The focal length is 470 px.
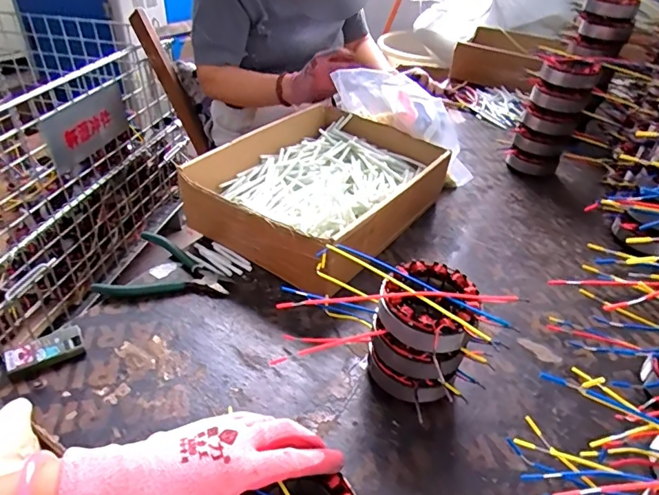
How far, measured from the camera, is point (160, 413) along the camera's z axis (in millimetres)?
427

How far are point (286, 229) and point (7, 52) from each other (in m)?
1.43

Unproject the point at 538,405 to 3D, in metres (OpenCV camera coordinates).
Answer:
(0.204, 0.154, 0.461)

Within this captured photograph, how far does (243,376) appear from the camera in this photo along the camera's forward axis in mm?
463

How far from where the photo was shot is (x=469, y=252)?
0.65m

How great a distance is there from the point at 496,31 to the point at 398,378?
115.5 centimetres

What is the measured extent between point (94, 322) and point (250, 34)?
672 mm

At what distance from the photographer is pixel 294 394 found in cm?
45.2

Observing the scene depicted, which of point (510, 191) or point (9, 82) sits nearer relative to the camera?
point (510, 191)

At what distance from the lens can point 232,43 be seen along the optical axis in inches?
36.93

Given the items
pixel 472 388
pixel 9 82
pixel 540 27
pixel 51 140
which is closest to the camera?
pixel 472 388

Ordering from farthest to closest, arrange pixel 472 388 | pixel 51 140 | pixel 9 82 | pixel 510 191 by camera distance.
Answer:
pixel 9 82, pixel 51 140, pixel 510 191, pixel 472 388

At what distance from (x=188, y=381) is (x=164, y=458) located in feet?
0.47

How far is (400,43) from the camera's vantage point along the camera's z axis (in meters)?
1.73

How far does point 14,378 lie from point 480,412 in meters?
0.44

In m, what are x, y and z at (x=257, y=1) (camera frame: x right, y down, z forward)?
(-0.140, -0.473, 0.914)

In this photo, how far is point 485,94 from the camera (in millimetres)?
1086

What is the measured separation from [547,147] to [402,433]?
0.58m

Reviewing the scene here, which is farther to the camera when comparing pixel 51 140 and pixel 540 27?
pixel 540 27

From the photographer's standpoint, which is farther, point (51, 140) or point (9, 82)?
point (9, 82)

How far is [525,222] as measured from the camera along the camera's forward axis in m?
0.72

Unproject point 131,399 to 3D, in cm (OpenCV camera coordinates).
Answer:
(-18.2, 14.0, 43.7)

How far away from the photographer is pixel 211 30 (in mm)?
903
